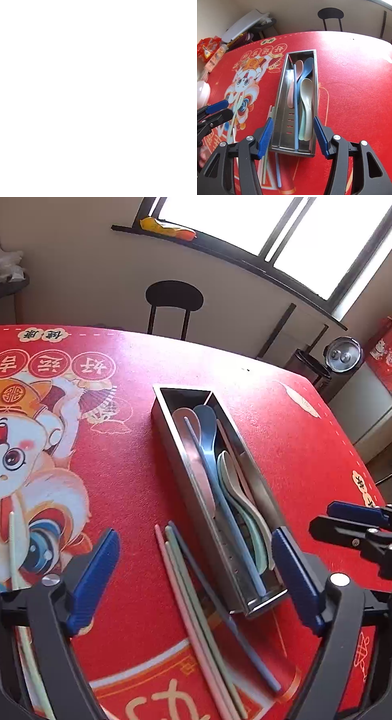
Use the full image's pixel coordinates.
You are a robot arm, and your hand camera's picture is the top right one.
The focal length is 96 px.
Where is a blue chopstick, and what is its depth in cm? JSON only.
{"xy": [296, 111], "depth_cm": 22.5}
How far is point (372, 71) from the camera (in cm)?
22.0
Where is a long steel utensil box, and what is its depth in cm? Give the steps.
Pixel: (282, 102)
Edge pixels: (275, 100), (317, 103)
Apparent size = √((317 − 275)² + (103 − 100)²) = 42 px
Physical size ≈ 9.6 cm
Depth = focal length × physical size / apparent size = 96 × 9.6 / 42 = 21.9 cm
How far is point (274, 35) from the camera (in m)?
1.067
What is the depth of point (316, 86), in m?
0.209
